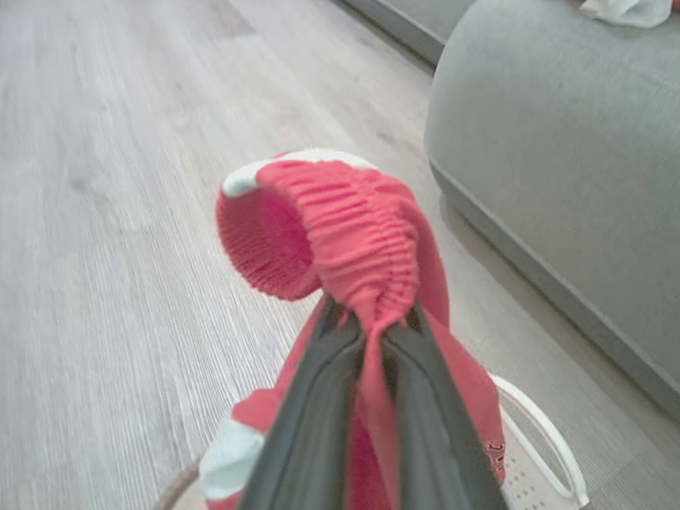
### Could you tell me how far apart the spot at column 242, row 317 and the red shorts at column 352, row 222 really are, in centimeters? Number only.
50.8

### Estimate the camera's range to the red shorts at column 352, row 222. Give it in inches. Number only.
3.7

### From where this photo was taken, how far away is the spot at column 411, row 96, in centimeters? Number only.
91.0

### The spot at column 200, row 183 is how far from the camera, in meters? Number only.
0.747

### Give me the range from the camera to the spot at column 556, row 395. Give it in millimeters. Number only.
490

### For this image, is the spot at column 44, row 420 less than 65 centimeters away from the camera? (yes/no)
Yes.

